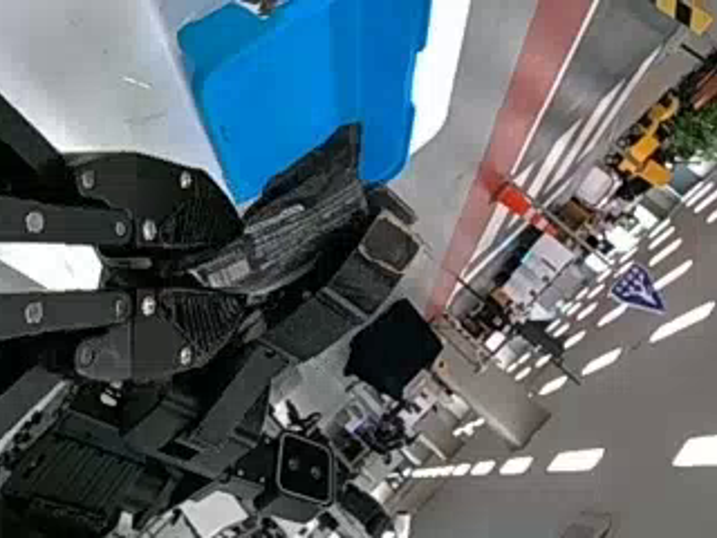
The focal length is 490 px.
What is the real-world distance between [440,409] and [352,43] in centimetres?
743.6

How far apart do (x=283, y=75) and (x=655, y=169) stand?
9.883 m

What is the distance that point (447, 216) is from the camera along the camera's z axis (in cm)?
431.0

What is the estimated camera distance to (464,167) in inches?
145.34

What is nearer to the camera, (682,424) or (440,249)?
(682,424)

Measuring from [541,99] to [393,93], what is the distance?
12.257 ft

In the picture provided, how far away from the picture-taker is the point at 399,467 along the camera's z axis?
24.563 feet

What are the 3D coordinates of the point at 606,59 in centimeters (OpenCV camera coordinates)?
(228.0, -193.6, 426.6)

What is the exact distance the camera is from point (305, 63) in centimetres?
49.6

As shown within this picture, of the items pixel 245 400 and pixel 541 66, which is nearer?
pixel 245 400

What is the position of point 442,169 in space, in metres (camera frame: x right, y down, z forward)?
(0.598, -0.707, 3.396)

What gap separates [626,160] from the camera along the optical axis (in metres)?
8.382

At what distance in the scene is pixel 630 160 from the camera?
27.451 feet

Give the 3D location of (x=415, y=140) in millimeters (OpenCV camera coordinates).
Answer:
(96, -214, 800)

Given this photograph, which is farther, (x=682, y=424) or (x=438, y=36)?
(x=682, y=424)

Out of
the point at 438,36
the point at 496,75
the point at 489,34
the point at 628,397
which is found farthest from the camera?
the point at 628,397

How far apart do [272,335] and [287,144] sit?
1.307ft

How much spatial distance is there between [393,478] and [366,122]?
771.2 cm

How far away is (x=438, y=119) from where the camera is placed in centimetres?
80.3

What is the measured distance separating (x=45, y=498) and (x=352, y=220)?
25.1cm

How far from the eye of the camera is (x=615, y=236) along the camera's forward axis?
28.248 feet

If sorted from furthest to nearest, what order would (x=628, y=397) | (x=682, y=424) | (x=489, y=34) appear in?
(x=628, y=397), (x=682, y=424), (x=489, y=34)

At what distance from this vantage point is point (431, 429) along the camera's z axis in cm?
743.4
